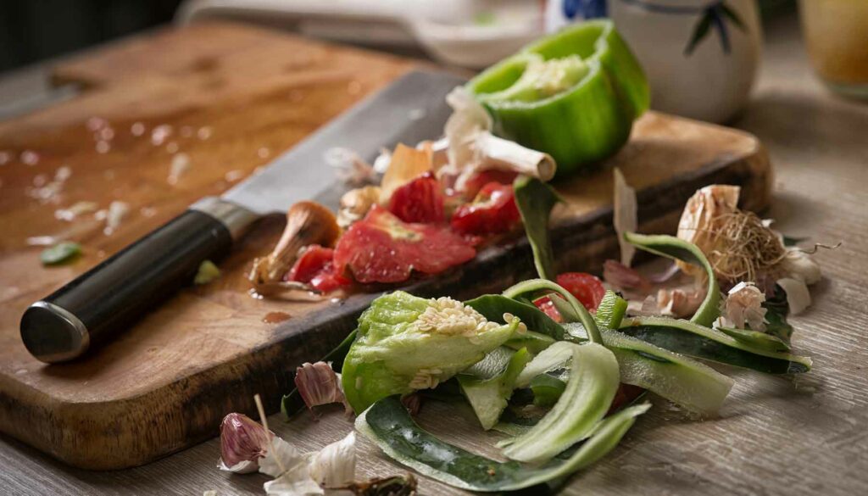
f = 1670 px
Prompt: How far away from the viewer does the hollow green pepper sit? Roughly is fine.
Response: about 0.84 metres

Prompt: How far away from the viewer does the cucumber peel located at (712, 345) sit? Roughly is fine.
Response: about 0.71 metres

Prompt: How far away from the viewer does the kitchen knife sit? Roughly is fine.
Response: about 0.82 metres

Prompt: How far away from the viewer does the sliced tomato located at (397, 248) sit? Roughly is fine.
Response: about 0.78 metres

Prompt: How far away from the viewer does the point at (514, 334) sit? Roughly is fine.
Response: about 0.70 metres

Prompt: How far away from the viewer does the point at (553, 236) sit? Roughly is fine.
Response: about 0.81 metres

